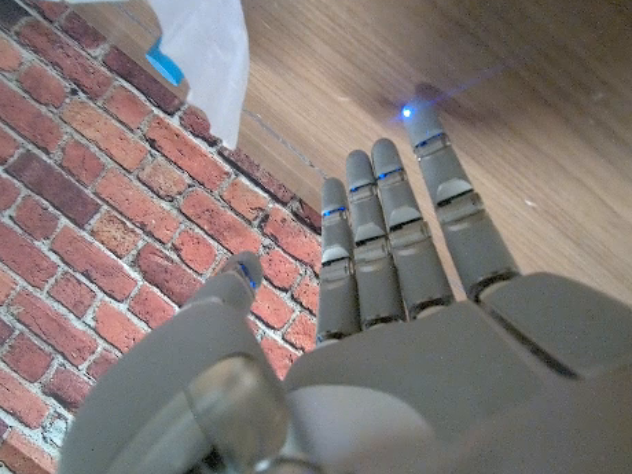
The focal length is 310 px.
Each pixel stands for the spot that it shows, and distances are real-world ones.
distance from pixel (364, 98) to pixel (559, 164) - 11.1 centimeters
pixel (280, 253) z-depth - 64.9 centimeters
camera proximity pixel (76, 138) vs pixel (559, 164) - pixel (559, 164)
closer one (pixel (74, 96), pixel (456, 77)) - pixel (456, 77)
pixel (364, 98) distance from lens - 19.7 centimeters
